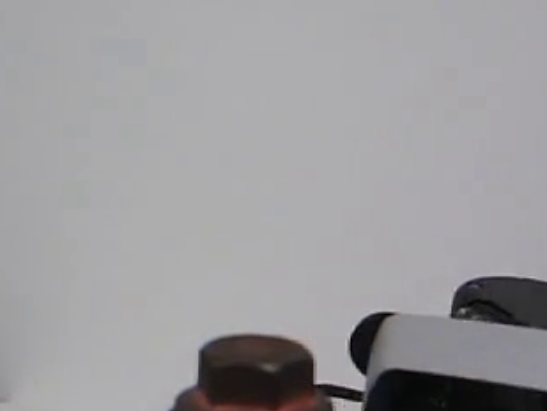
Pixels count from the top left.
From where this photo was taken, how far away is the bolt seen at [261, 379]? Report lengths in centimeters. 10.3 cm, roughly.
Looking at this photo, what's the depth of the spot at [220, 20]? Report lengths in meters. Maybe 0.688 m.
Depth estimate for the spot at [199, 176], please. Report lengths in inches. The camera is 28.8 in from the spot at [199, 176].
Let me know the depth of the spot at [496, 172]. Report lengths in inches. It's about 25.4 in away.
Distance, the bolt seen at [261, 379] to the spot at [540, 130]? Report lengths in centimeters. Estimated: 56.2 cm.
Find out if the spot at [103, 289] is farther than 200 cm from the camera nope
